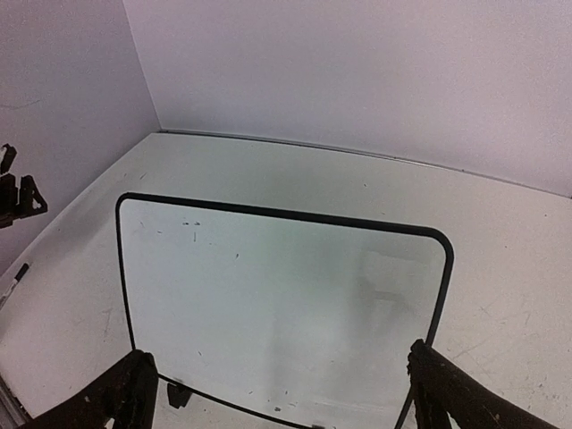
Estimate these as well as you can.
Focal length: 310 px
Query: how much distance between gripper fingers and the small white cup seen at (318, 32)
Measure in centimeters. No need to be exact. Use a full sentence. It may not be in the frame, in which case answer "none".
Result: none
Query: Give a pixel on the whiteboard, and its distance along the optical axis in centimeters. It may not be in the frame, in which case answer "none".
Result: (277, 295), 23 cm
